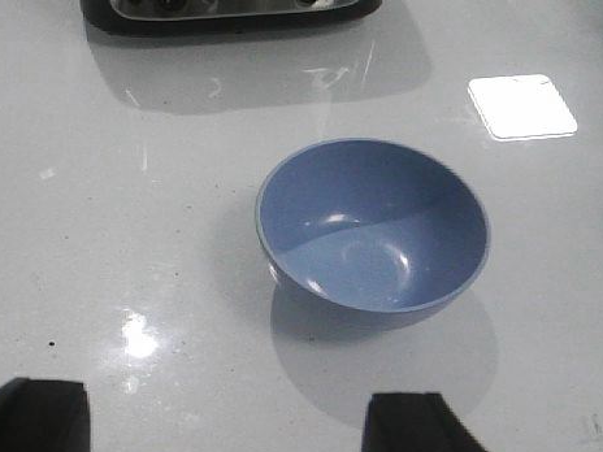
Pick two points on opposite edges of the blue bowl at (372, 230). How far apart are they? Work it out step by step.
Real size ≈ 13.3 cm
Opposite edges: (264, 184), (478, 273)
Size in pixels = √((478 − 264)² + (273 − 184)²) = 232 px
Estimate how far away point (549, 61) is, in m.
0.549
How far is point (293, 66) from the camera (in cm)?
54.4
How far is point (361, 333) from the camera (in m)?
0.388
